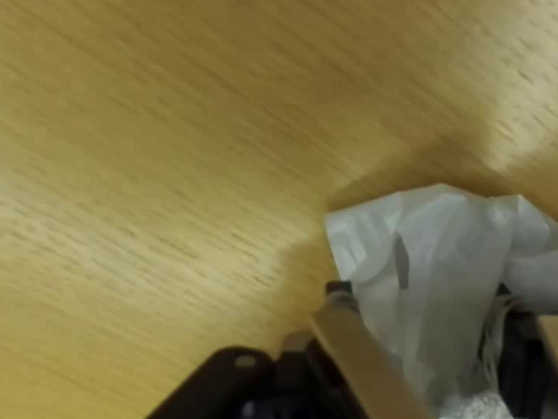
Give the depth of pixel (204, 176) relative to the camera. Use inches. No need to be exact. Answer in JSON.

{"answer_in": 7}

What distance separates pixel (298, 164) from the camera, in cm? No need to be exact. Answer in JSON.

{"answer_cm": 18}

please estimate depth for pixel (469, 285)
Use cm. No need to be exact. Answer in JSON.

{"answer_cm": 16}

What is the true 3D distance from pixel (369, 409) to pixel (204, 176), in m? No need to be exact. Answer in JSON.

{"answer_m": 0.11}

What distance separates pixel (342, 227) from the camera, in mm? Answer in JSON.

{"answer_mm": 184}

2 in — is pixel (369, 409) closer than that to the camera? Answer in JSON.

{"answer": false}

